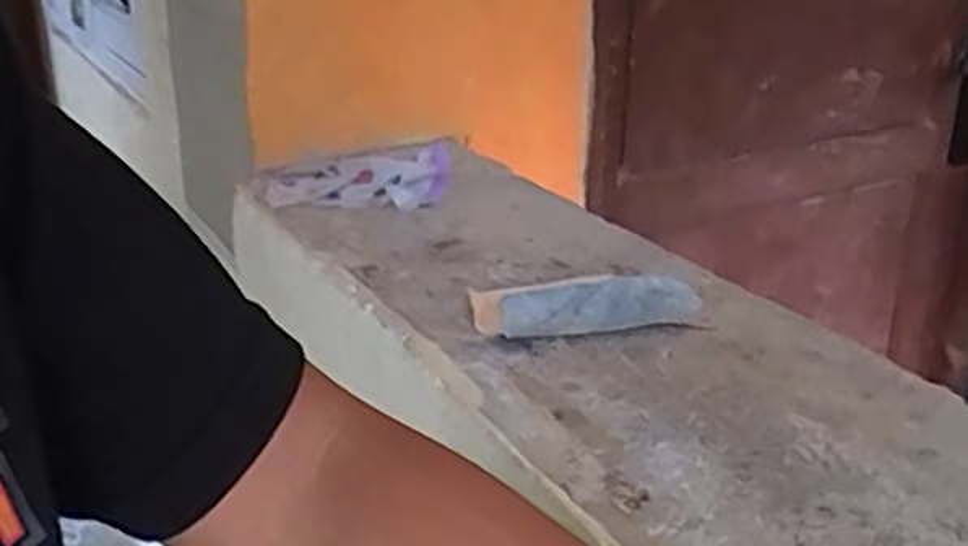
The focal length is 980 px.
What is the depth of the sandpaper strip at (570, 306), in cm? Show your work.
Edges: (473, 317), (699, 296)
Actual span ≈ 13.0 cm
Span in pixels = sqrt((699 - 473)^2 + (317 - 296)^2) = 227 px
Distance from the camera = focal length * actual span / span in pixels = 980 * 13.0 / 227 = 56.1 cm
